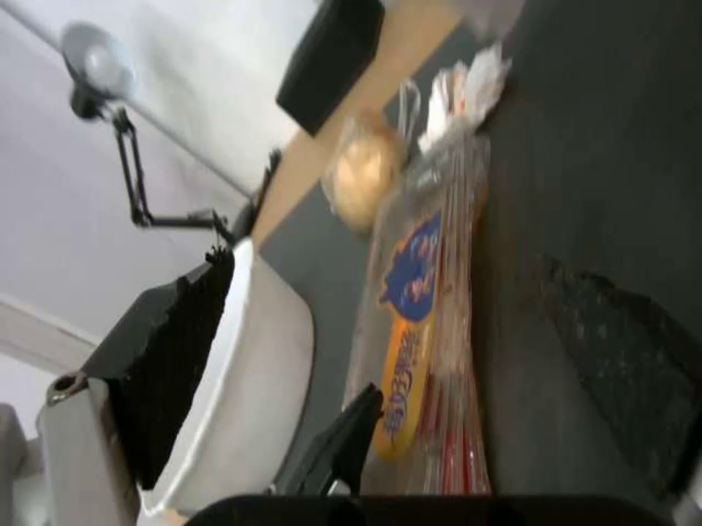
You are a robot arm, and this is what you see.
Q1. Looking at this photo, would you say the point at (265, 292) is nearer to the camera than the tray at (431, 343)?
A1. nope

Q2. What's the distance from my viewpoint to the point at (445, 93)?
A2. Looks like 29.6 centimeters.

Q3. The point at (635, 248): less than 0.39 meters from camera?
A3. yep

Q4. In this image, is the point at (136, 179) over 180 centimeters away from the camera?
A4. nope

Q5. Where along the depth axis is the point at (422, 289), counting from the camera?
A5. The point at (422, 289) sits about 22.5 centimeters away.

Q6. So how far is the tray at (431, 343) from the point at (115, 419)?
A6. ~15.8 centimeters

